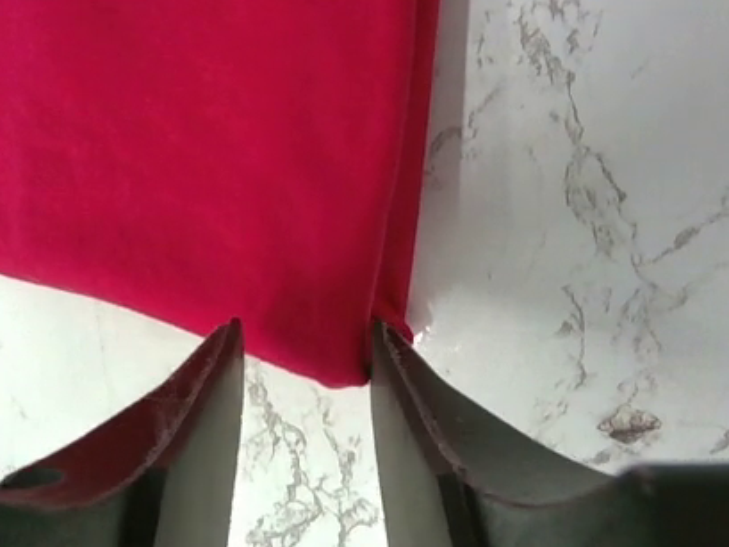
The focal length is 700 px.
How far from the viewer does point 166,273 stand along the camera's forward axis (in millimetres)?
180

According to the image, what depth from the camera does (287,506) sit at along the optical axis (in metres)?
0.22

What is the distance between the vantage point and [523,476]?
0.245ft

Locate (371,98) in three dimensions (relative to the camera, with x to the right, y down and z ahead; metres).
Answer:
(0.001, -0.036, 0.143)

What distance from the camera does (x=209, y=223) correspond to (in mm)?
170

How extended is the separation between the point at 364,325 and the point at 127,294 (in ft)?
0.24

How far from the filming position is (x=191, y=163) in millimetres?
167

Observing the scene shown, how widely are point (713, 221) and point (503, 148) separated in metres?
0.04

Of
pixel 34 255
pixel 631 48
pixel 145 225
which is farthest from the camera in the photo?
pixel 34 255

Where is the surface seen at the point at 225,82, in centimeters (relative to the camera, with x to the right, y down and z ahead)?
(-3.2, -4.4, 15.6)

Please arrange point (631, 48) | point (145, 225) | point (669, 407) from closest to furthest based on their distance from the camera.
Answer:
point (631, 48) < point (669, 407) < point (145, 225)

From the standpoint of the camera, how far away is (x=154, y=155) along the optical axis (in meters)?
0.17

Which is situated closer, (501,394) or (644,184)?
(644,184)

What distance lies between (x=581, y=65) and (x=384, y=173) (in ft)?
0.14

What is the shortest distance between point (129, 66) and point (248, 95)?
0.04 m

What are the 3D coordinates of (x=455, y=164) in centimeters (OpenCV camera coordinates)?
(2.0, -2.4, 15.5)

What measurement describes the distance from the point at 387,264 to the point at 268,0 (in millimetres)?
64

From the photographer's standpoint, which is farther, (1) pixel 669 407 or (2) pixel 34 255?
(2) pixel 34 255

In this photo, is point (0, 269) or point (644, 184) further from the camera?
point (0, 269)

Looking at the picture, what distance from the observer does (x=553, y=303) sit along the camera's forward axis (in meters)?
0.16

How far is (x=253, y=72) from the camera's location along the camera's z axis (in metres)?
0.15

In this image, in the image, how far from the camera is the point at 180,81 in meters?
0.16

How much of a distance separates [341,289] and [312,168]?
0.091 feet
